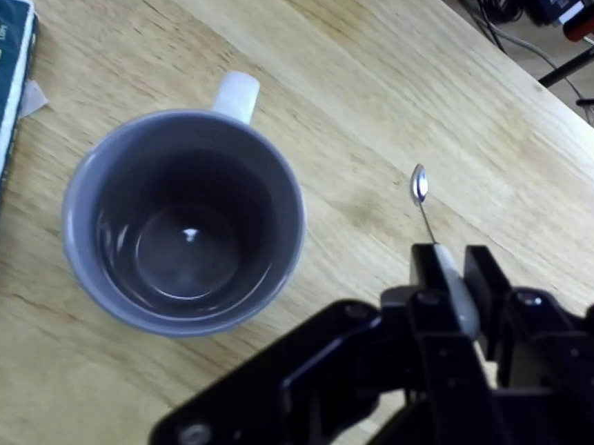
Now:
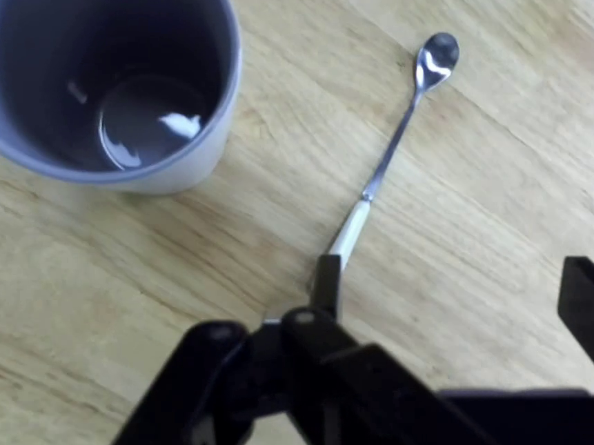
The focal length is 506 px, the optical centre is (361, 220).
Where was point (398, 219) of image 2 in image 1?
hidden
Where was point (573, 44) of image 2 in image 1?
[537, 161]
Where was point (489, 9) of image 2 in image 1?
[467, 134]
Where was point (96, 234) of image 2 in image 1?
[128, 351]
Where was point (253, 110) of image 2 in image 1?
hidden
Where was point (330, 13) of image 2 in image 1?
[335, 142]
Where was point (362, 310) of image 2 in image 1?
hidden
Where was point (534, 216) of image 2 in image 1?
hidden
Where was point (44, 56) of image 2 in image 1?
[117, 210]
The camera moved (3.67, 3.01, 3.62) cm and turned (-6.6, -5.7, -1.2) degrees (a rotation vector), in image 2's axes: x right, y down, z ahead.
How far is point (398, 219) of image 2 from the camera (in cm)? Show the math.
Match in image 1: hidden, so can't triangulate
Depth ≈ 30.9 cm
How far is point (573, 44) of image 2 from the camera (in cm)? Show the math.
Match in image 1: (537, 161)
Lens distortion: small
Without the rotation = (537, 161) rotated by (6.6, 5.7, 1.2) degrees = (602, 102)
Shift in y = 102 − 44 = 58 px
Pixels from centre = 102 − 220 = -118 px
Depth = (focal length × move down − pixels from centre × move ahead) / shift = (506 × 3.01 − (-118) × 3.62) / 58 = (1523.06 − (-427.16)) / 58 = 1950.22 / 58 = 33.6 cm
